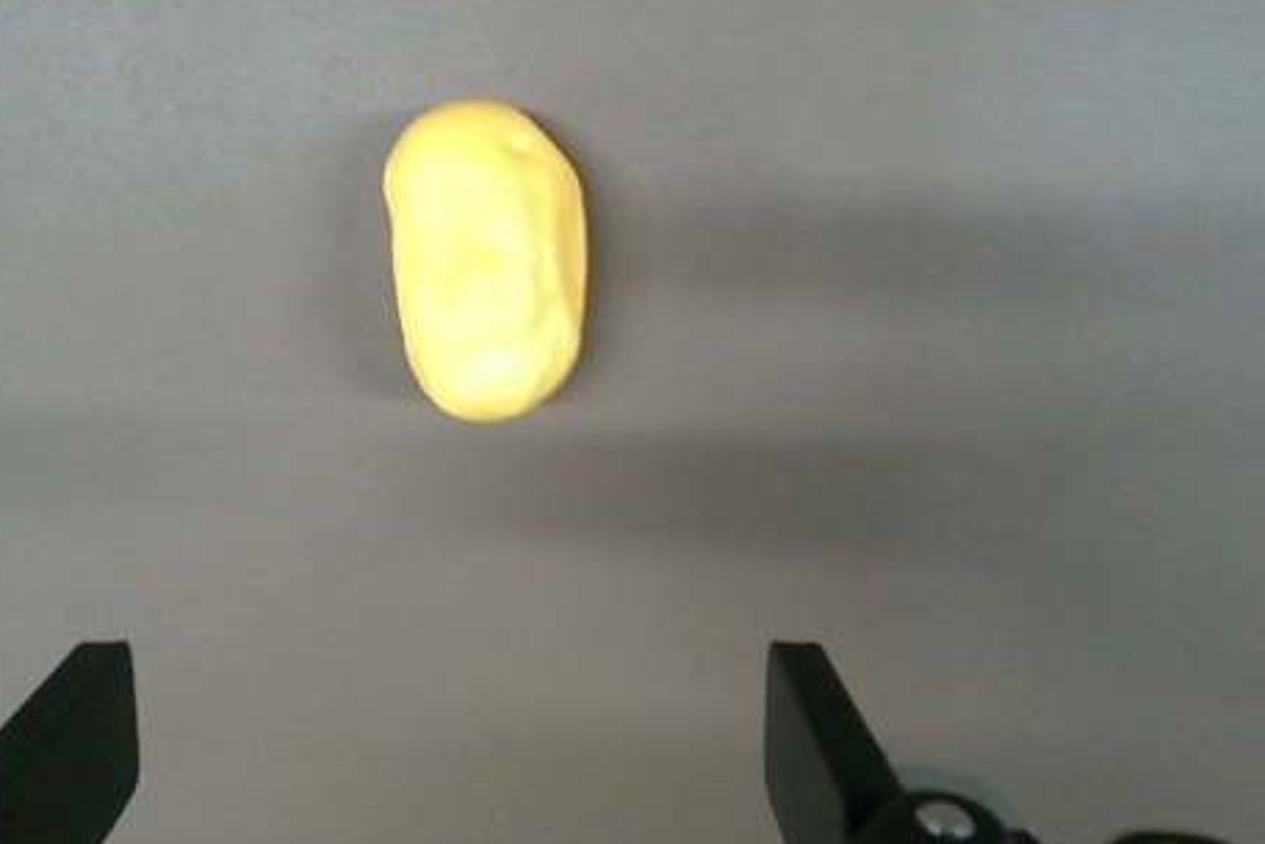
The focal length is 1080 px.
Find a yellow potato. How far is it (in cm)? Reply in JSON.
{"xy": [477, 186], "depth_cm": 29.1}
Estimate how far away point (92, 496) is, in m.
0.36
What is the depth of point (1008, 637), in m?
0.35
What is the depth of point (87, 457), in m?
0.36
